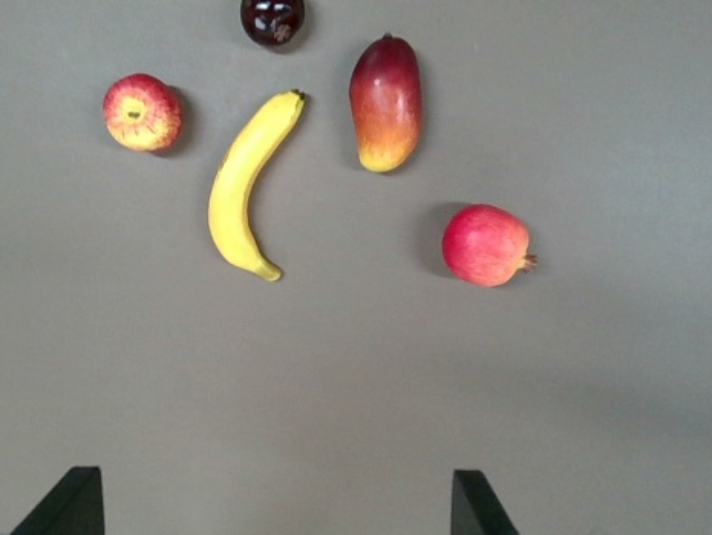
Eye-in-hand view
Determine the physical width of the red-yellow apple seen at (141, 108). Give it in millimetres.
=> Probably around 72 millimetres.
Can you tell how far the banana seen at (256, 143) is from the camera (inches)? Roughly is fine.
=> Somewhere near 23 inches.
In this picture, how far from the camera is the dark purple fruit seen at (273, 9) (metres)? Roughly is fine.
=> I'd estimate 0.54 metres.
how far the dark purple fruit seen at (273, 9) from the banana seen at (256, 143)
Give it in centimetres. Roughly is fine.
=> Approximately 12 centimetres.
